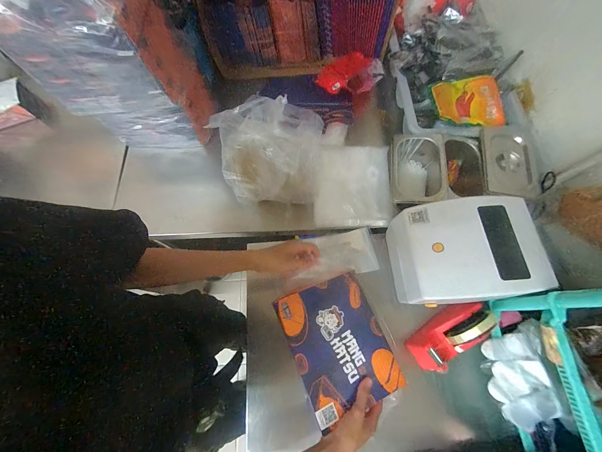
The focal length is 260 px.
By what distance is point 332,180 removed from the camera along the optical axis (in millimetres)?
621

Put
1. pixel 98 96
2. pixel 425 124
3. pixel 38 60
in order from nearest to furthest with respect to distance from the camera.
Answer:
pixel 38 60 → pixel 98 96 → pixel 425 124

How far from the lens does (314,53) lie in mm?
813

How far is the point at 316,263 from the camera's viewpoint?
489 mm

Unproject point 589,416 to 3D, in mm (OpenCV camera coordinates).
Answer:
(376, 249, 337)

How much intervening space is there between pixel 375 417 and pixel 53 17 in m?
0.787

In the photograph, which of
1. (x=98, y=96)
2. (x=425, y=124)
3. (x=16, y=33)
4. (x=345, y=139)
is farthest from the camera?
(x=345, y=139)

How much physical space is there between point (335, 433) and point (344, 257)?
31.8 centimetres

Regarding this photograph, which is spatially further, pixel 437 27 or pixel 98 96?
pixel 437 27

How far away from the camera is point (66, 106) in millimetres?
512

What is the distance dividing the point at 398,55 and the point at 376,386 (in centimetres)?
79.3

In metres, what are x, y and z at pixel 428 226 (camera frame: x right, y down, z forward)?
(0.231, 0.000, 0.467)

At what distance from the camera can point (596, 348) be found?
1.230ft

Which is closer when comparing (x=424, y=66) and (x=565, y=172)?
(x=565, y=172)

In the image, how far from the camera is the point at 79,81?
0.465 meters

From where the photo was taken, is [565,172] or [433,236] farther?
[565,172]

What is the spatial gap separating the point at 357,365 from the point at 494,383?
0.843ft

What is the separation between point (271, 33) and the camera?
27.38 inches

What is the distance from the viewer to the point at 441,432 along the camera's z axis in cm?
56.9

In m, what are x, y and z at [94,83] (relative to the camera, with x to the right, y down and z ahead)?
(-0.377, -0.260, 0.470)

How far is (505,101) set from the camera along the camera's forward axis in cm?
65.4

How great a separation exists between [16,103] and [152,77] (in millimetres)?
501

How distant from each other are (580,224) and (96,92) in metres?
0.920
